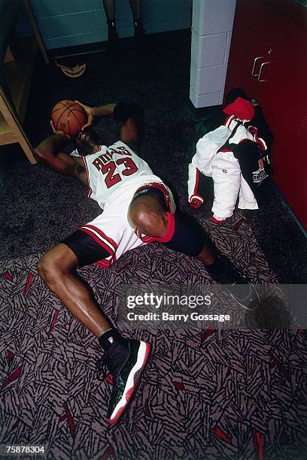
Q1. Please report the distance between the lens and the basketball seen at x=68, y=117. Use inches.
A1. 86.5 in.

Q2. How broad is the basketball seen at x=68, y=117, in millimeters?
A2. Looks like 222 mm.

